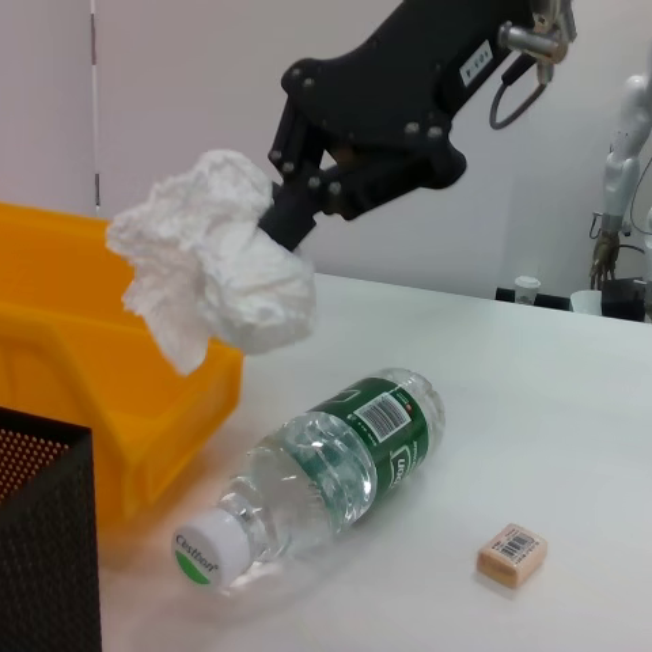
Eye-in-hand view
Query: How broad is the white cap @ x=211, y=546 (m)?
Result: 0.031
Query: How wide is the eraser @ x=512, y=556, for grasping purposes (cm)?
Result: 3.1
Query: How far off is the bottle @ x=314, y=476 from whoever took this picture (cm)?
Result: 38.5
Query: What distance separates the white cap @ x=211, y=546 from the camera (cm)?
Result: 34.1
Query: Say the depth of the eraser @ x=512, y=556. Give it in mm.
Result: 395
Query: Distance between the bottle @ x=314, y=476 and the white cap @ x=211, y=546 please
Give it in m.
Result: 0.063
